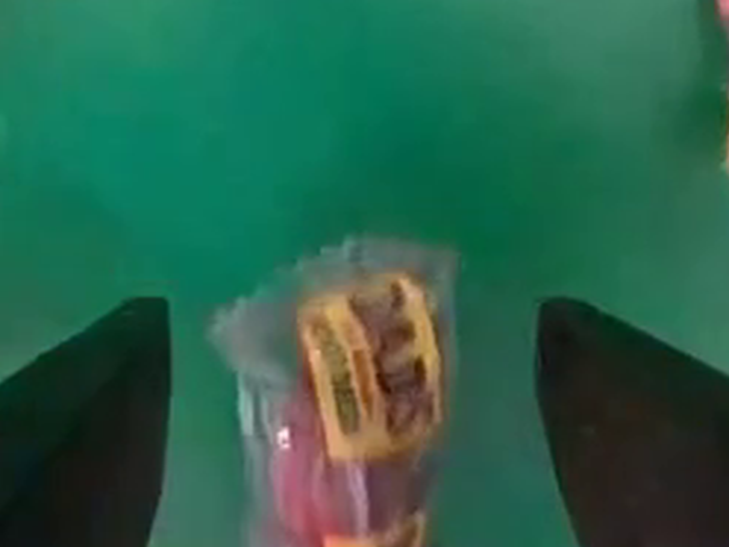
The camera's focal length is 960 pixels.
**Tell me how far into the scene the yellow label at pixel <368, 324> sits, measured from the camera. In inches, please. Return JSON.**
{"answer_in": 4}

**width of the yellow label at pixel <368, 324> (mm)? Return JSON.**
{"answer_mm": 16}

